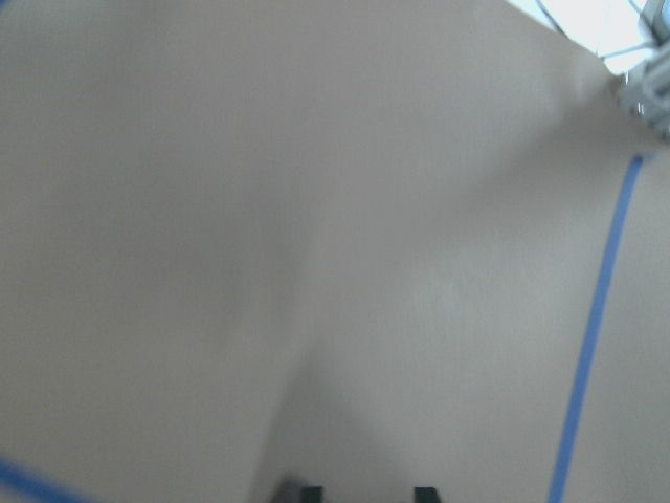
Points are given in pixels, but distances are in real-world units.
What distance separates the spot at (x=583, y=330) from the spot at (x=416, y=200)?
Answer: 14.0 cm
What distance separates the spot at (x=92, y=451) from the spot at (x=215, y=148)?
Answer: 16.5 cm
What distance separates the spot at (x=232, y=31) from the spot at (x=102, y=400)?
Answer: 22.1 cm
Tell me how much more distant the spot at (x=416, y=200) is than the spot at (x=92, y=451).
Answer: 8.2 cm
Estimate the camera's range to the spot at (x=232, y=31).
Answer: 29.7 cm
